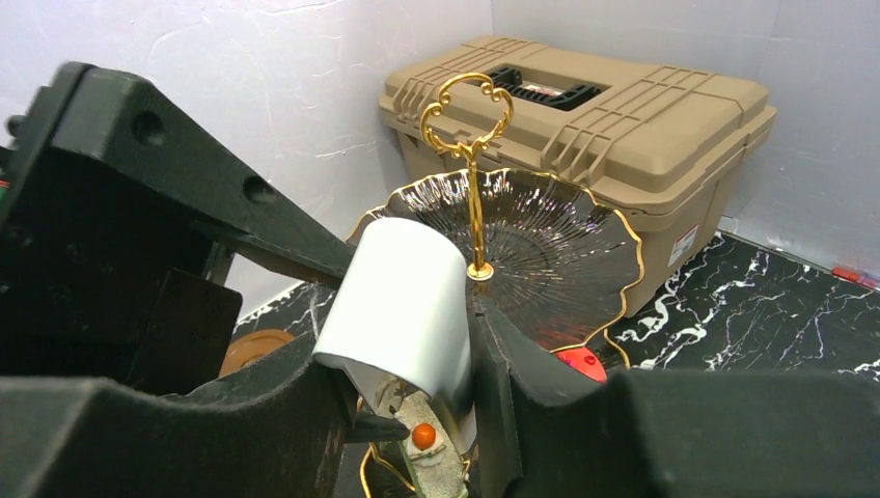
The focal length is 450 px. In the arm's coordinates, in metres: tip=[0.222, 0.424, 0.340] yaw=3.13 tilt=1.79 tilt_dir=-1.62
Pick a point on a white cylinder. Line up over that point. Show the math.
White cylinder: at (400, 296)
Spot straight below the gripper: (462, 466)
Offset right in the image ≈ 0.004 m
Offset up in the image ≈ -0.034 m (as if seen from straight overhead; perspective puts the point's pixel above the landing spot)
Image right, in the arm's axes = (cos(yaw), sin(yaw)) = (cos(3.13), sin(3.13)) = (-1.000, 0.012)
Image up, in the arm's axes = (-sin(yaw), cos(yaw)) = (-0.012, -1.000)
Move = offset right × image right + offset up × image up = 0.004 × (-1.000, 0.012) + (-0.034) × (-0.012, -1.000) = (-0.004, 0.034) m
Goal = tip + move = (0.222, 0.424) + (-0.004, 0.034) = (0.218, 0.458) m
Length of the move = √((-0.004)² + 0.034²) = 0.034 m
Lined up already (within 0.02 m)? 0.034 ≥ 0.02, so no
